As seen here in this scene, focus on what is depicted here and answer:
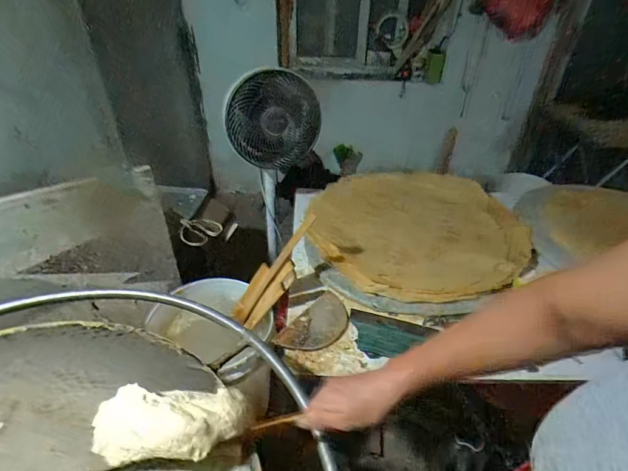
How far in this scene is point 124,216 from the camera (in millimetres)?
887

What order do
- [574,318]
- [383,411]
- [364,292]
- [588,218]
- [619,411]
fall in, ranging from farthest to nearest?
[588,218], [364,292], [383,411], [574,318], [619,411]

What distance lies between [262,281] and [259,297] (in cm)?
3.8

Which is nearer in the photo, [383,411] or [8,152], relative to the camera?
[383,411]

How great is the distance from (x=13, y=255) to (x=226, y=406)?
647 millimetres

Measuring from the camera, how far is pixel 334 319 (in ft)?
2.752

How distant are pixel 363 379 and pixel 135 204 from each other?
706mm

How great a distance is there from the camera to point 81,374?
20.17 inches

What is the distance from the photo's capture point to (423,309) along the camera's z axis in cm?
86.2

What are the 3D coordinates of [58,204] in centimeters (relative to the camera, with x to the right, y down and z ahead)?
(-55.8, -6.8, 79.6)

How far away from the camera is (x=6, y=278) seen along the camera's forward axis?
773 mm

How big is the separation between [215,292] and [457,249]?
0.680 metres

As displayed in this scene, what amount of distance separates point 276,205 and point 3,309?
3.056 feet

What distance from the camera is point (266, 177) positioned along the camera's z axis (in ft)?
4.437

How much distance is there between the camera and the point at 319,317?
2.749 feet

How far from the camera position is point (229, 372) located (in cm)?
74.0

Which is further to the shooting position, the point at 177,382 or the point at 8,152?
the point at 8,152

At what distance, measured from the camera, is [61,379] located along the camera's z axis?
1.658 feet

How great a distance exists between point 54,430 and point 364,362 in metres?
0.526

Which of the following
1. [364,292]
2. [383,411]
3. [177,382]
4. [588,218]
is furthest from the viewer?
[588,218]

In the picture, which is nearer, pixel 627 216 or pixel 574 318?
pixel 574 318

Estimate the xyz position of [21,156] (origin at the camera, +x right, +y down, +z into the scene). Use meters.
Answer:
(-0.814, -0.220, 1.013)

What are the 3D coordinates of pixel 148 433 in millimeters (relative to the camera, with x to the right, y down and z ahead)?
(-183, 218, 401)
